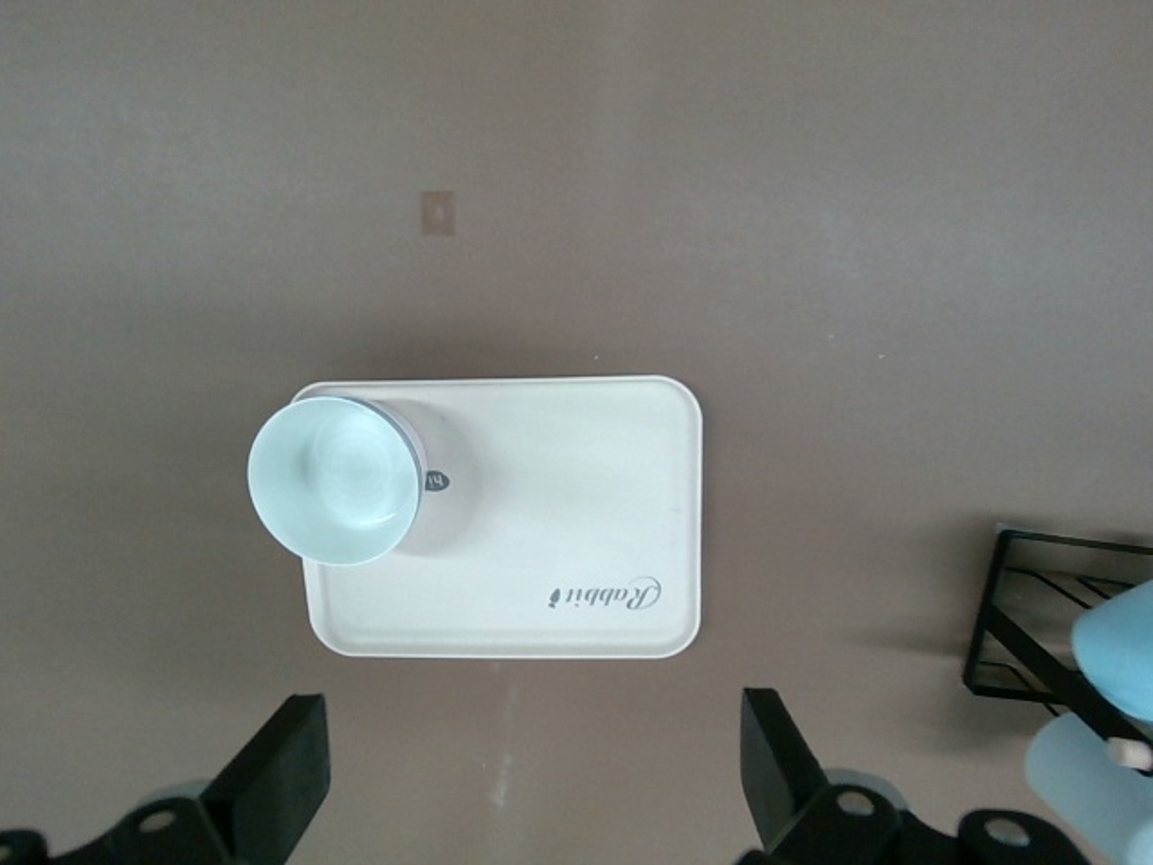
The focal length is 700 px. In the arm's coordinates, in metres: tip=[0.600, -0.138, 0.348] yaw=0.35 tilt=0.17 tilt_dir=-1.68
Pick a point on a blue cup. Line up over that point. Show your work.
Blue cup: pixel (1108, 692)
Going straight down, the gripper lands at: (602, 411)
Gap right in the picture ≈ 0.295 m
Gap up in the picture ≈ -0.143 m
Picture right, in the arm's axes = (cos(yaw), sin(yaw)) = (cos(0.35), sin(0.35)) = (0.939, 0.343)
Picture up, in the arm's axes = (-sin(yaw), cos(yaw)) = (-0.343, 0.939)
Move = gap right * picture right + gap up * picture up = 0.295 * (0.939, 0.343) + (-0.143) * (-0.343, 0.939) = (0.326, -0.033) m
New position = tip + move = (0.600, -0.138) + (0.326, -0.033) = (0.926, -0.171) m
Length of the move = sqrt(0.326^2 + (-0.033)^2) = 0.328 m
Lined up before moving (within 0.02 m)? 0.328 >= 0.02, so no
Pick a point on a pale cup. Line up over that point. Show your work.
Pale cup: pixel (339, 476)
Going straight down, the gripper lands at: (602, 411)
Gap right in the picture ≈ -0.195 m
Gap up in the picture ≈ -0.044 m
Picture right, in the arm's axes = (cos(yaw), sin(yaw)) = (cos(0.35), sin(0.35)) = (0.939, 0.343)
Picture up, in the arm's axes = (-sin(yaw), cos(yaw)) = (-0.343, 0.939)
Move = gap right * picture right + gap up * picture up = -0.195 * (0.939, 0.343) + (-0.044) * (-0.343, 0.939) = (-0.168, -0.108) m
New position = tip + move = (0.600, -0.138) + (-0.168, -0.108) = (0.432, -0.246) m
Length of the move = sqrt((-0.168)^2 + (-0.108)^2) = 0.200 m
Lined up before moving (within 0.02 m)? 0.200 >= 0.02, so no
